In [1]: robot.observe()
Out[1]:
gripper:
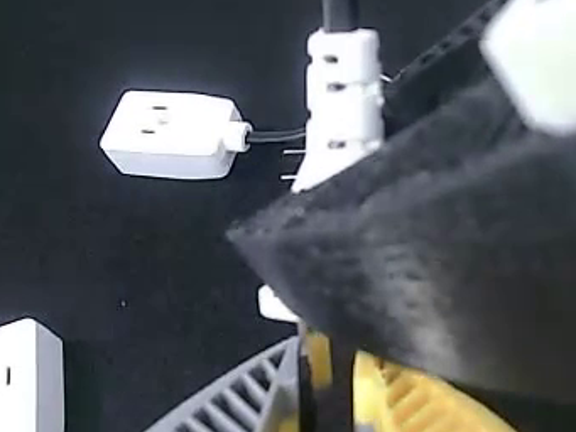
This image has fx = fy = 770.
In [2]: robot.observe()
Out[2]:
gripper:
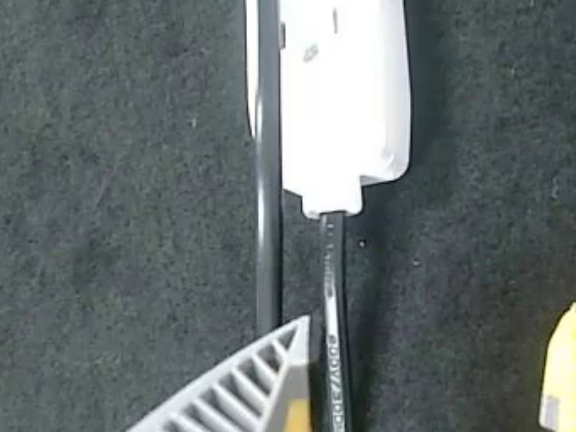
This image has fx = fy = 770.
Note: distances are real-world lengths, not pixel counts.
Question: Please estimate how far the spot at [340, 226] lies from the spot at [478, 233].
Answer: 2.8 cm

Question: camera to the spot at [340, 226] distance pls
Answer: 15.1 cm

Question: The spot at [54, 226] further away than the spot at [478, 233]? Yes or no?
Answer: yes

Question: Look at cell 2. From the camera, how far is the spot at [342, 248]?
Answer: 15.1 cm

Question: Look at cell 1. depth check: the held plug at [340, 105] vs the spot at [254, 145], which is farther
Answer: the spot at [254, 145]

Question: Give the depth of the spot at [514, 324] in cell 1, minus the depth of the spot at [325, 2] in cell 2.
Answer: -7.0 cm

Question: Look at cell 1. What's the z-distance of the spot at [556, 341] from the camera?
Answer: 7.9 cm

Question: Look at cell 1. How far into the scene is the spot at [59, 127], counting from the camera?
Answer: 33.5 cm

